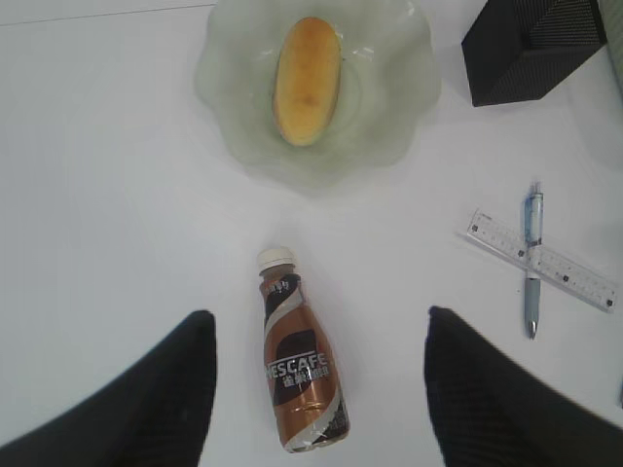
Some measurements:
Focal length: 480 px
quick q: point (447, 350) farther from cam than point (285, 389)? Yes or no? no
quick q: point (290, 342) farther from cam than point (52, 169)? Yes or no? no
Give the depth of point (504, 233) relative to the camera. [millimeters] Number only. 458
